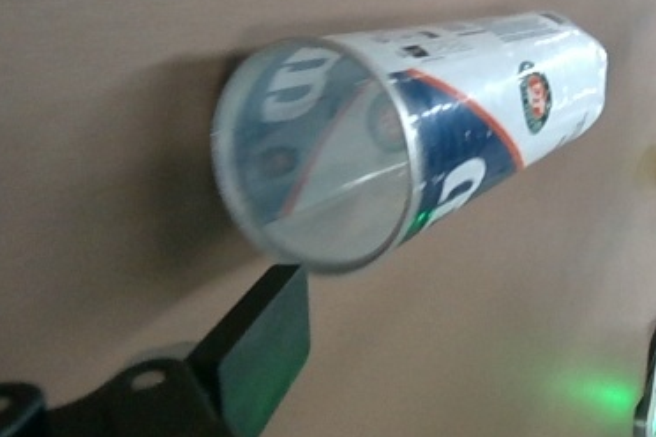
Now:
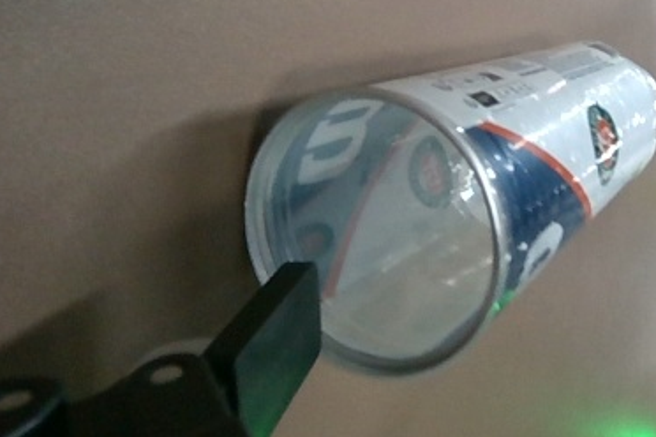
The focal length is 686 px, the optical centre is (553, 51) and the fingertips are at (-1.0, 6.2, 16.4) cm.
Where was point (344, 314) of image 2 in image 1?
[300, 227]
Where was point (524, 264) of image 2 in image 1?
[440, 192]
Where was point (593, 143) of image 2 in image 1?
[522, 97]
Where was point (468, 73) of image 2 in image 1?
[409, 30]
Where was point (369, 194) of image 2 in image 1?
[331, 132]
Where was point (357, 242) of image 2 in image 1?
[316, 171]
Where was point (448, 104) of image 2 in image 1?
[382, 54]
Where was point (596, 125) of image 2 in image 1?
[527, 82]
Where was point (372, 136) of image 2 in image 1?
[337, 84]
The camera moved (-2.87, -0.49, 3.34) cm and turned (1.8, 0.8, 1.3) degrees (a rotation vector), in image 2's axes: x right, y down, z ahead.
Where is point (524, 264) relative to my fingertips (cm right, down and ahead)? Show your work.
Match in image 1: (440, 192)
Lens distortion: small
Corrected for the turn = (440, 192) rotated by (-1.8, -0.8, -1.3) degrees = (433, 218)
Disparity in x = 433 − 524 = -91 px
Pixels from centre = 433 − 553 = -120 px
Depth = (focal length × move right − pixels from centre × move ahead) / disparity = (686 × (-2.87) − (-120) × 3.34) / (-91) = (-1968.82 − (-400.8)) / (-91) = -1568.02 / (-91) = 17.2 cm
Right of the camera = (x − centre x) × depth / focal length = (524 − 553) × 17.2 / 686 = -0.7 cm
Down from the camera = (y − centre y) × depth / focal length = (264 − 51) × 17.2 / 686 = 5.3 cm
From the fingertips = (right, down, depth) − fingertips = (-0.7, 5.3, 17.2) − (-1.0, 6.2, 16.4) = (0.3, -0.9, 0.8) cm
Between the fingers? maybe
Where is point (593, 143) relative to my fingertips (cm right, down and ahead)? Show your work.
Match in image 1: (522, 97)
Lens distortion: small
Corrected for the turn = (522, 97) rotated by (-1.8, -0.8, -1.3) degrees = (514, 120)
Disparity in x = 514 − 593 = -79 px
Pixels from centre = 514 − 553 = -39 px
Depth = (focal length × move right − pixels from centre × move ahead) / disparity = (686 × (-2.87) − (-39) × 3.34) / (-79) = (-1968.82 − (-130.26)) / (-79) = -1838.56 / (-79) = 23.3 cm
Right of the camera = (x − centre x) × depth / focal length = (593 − 553) × 23.3 / 686 = 1.4 cm
Down from the camera = (y − centre y) × depth / focal length = (143 − 51) × 23.3 / 686 = 3.1 cm
From the fingertips = (right, down, depth) − fingertips = (1.4, 3.1, 23.3) − (-1.0, 6.2, 16.4) = (2.4, -3.1, 6.9) cm
Between the fingers? no
